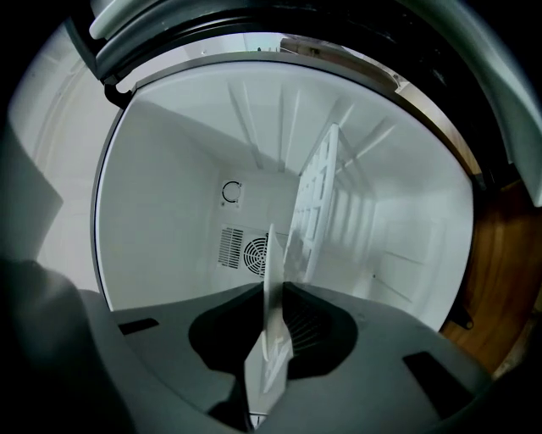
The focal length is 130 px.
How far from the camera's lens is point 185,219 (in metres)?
0.204

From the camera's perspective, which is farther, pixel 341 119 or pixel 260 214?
pixel 260 214

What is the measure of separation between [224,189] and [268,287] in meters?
0.247

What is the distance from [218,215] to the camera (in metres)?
0.282

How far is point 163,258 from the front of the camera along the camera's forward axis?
159mm

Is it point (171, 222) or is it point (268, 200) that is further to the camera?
point (268, 200)

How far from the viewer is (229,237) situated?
0.282 metres

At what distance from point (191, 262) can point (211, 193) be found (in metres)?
0.154

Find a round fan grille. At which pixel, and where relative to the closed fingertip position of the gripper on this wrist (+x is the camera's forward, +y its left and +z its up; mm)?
[253, 252], offset (173, 35, -27)

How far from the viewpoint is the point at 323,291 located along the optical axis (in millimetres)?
79

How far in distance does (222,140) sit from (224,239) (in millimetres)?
206

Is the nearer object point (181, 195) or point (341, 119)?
point (341, 119)

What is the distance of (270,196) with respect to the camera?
0.277 m

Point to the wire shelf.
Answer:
(318, 195)

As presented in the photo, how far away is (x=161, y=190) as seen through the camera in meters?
0.144

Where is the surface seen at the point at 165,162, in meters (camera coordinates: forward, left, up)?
(0.140, 0.150, 0.076)

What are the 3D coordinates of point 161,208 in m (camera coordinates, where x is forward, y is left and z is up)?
(0.149, 0.159, 0.012)

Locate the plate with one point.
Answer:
[272,339]

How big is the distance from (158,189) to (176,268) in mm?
141

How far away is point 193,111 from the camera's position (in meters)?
0.110
